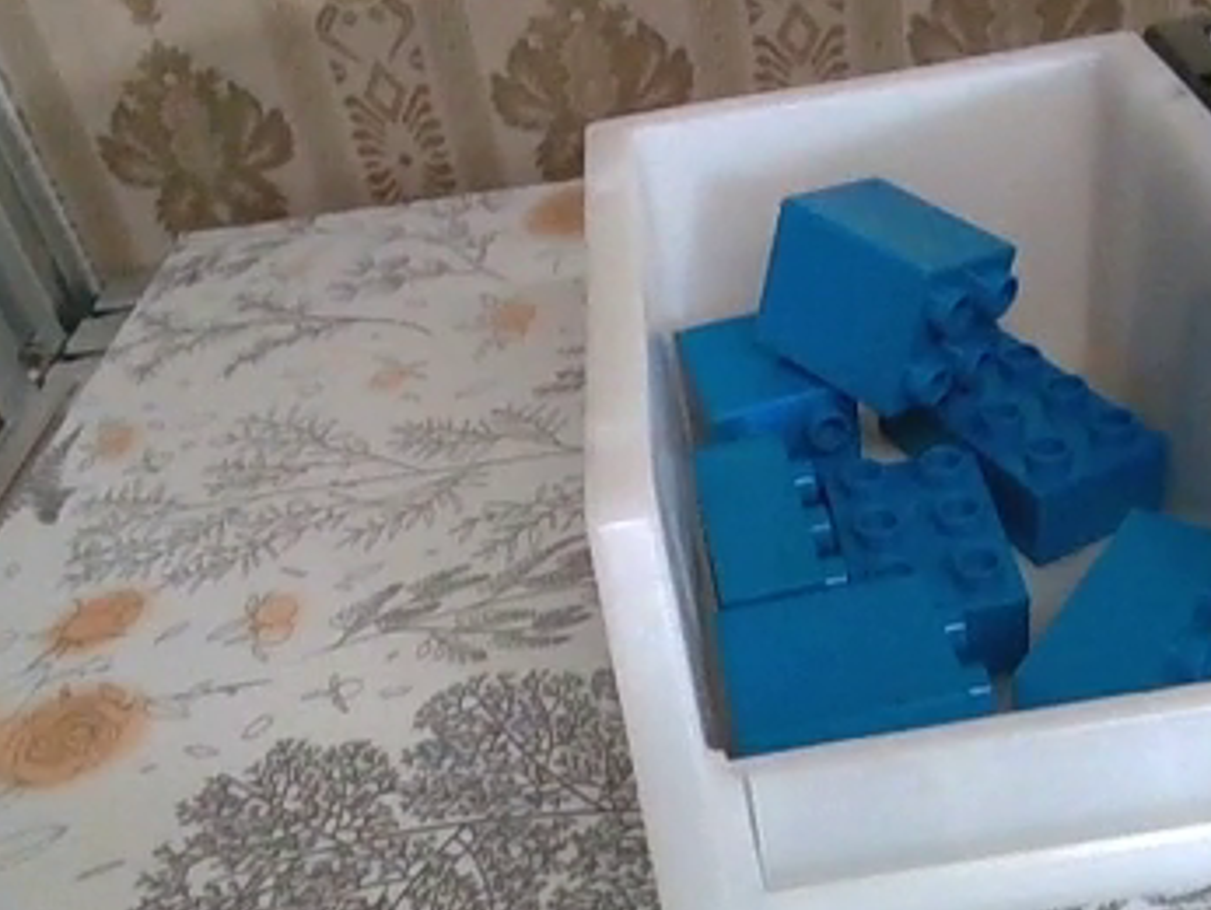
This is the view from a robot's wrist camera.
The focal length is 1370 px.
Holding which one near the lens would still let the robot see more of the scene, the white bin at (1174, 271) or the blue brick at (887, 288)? the blue brick
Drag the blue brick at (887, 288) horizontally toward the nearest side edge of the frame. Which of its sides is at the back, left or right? left
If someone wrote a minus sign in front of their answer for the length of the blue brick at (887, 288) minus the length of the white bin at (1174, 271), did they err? no
